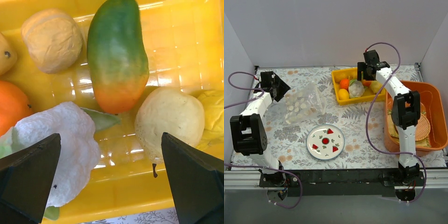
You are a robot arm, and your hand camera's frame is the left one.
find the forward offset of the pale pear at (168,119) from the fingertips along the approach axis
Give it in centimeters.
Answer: Approximately 2.8 cm.
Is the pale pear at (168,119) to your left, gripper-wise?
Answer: No.
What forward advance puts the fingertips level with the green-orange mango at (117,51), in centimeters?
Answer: Approximately 6.7 cm.
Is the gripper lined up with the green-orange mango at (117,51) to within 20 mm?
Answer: No.
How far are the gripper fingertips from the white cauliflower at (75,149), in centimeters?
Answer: Approximately 4.0 cm.
